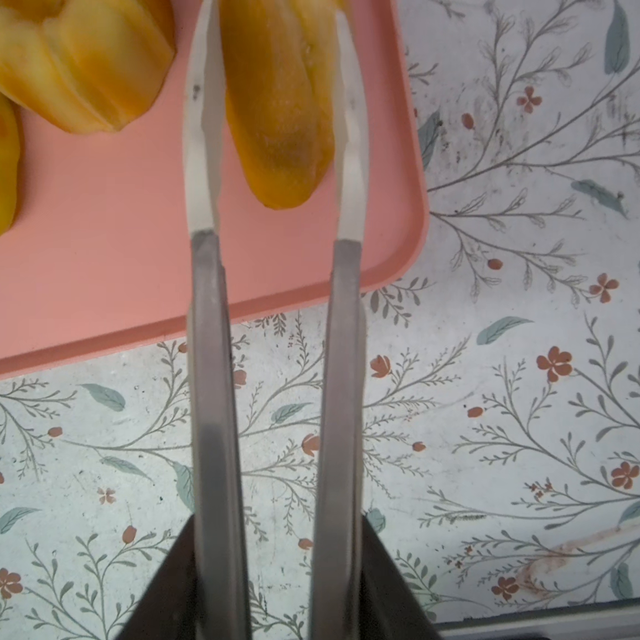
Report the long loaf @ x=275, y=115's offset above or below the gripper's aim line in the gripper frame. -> up 9.0 cm
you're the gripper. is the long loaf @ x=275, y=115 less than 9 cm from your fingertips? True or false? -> false
